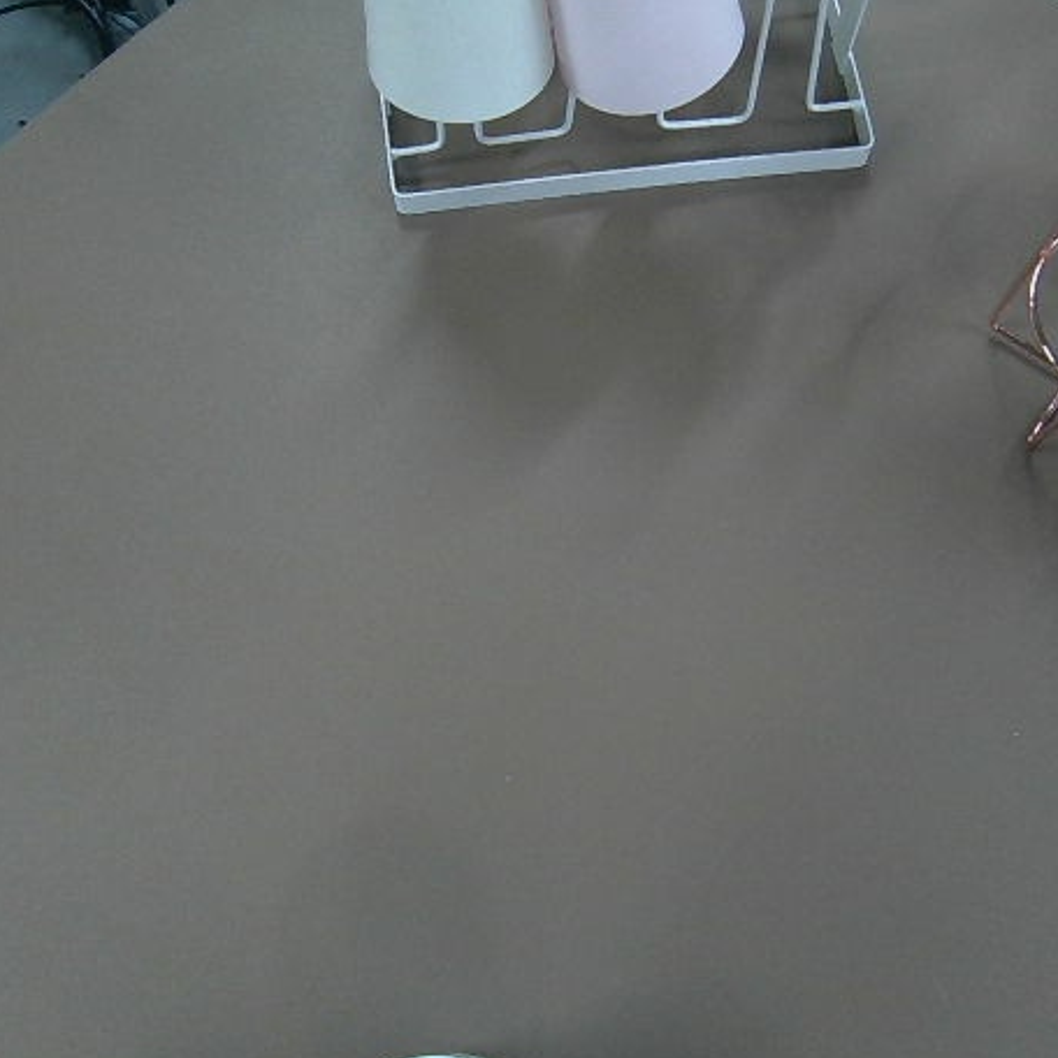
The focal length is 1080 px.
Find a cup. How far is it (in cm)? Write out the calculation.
Pixel: (458, 38)
Edge pixels: (367, 39), (551, 39)
Size in pixels = 551 - 367 = 184 px
Real size ≈ 6.9 cm
Distance = focal length × real size / size in pixels = 1080 × 6.9 / 184 = 40.5 cm
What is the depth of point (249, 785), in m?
0.414
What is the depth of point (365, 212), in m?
0.498
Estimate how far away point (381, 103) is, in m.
0.502
